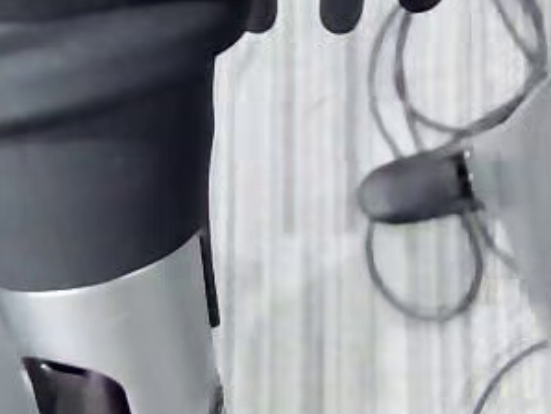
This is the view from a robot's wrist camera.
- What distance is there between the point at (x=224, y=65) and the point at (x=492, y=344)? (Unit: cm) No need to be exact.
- 42 centimetres
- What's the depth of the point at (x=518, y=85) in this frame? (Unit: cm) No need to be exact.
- 59 centimetres
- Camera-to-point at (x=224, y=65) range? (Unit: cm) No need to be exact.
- 67 centimetres
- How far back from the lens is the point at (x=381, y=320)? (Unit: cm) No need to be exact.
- 61 centimetres
